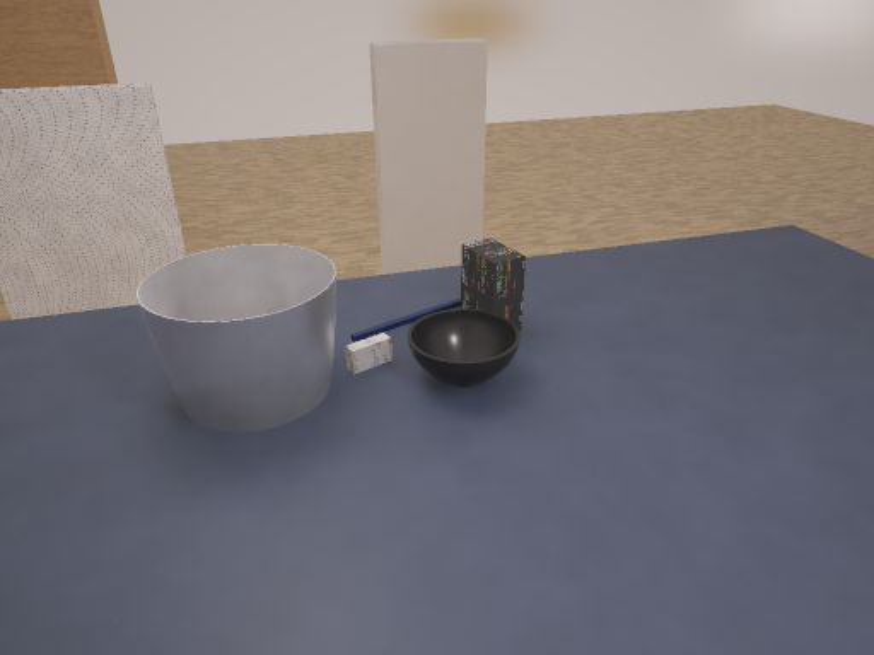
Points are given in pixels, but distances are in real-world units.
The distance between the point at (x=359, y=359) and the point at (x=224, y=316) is 167mm.
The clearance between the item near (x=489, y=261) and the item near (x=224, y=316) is 187mm.
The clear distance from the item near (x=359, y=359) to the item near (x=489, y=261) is 128mm.
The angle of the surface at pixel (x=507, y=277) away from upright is 0 degrees.
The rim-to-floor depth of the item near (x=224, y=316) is 127mm.
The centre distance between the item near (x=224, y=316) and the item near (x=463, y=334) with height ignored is 228mm.
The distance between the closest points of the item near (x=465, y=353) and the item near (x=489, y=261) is 27mm.
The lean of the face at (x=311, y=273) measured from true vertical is 5 degrees.
